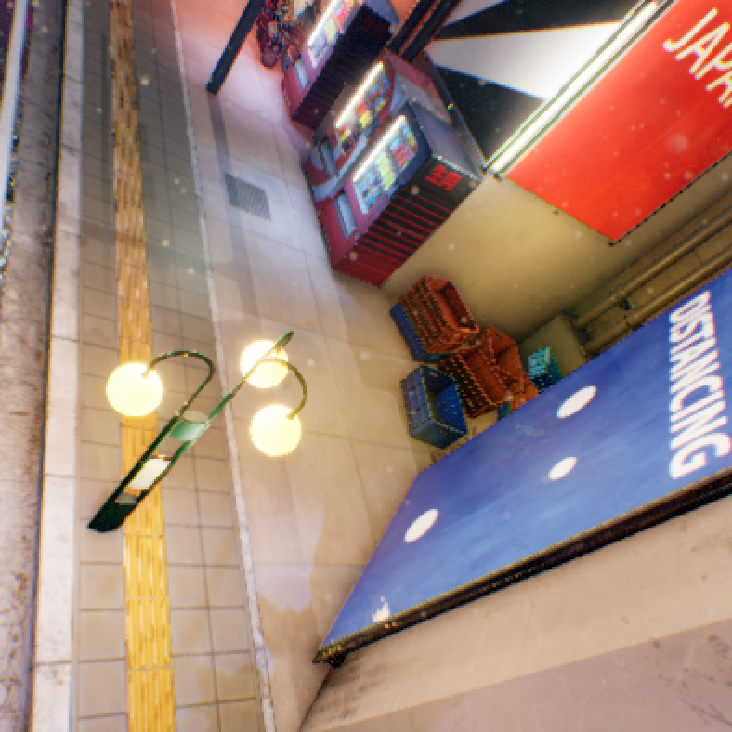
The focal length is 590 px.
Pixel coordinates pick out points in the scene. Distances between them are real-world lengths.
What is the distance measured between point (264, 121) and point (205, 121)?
4.66ft

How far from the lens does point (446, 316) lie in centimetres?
874

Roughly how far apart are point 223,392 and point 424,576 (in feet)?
9.03

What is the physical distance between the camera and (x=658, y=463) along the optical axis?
338 cm

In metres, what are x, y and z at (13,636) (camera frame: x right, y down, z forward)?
(-2.40, 1.85, 3.66)

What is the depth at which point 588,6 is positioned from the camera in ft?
23.2

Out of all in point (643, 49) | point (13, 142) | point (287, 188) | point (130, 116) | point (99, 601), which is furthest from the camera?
point (287, 188)

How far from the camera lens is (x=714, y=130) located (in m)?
8.18

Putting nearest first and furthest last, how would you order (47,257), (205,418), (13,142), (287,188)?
(205,418) → (47,257) → (13,142) → (287,188)

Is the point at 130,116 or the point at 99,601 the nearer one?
the point at 99,601

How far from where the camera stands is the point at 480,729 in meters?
3.19

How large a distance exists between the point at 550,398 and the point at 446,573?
2.13 meters

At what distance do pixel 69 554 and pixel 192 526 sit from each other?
3.42ft

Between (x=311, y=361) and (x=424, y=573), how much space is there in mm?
3305

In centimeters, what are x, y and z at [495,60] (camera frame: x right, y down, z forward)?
(153, -375, 798)

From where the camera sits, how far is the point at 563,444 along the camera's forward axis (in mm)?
4520

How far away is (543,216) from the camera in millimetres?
8718

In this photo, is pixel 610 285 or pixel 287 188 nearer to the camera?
pixel 287 188

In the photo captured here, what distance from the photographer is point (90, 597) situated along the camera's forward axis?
13.0 feet

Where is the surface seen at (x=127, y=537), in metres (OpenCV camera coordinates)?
(-1.88, 1.35, 4.38)

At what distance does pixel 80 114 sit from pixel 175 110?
1.66 m

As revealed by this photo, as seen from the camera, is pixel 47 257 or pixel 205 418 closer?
pixel 205 418

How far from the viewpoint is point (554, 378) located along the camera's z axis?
8983mm
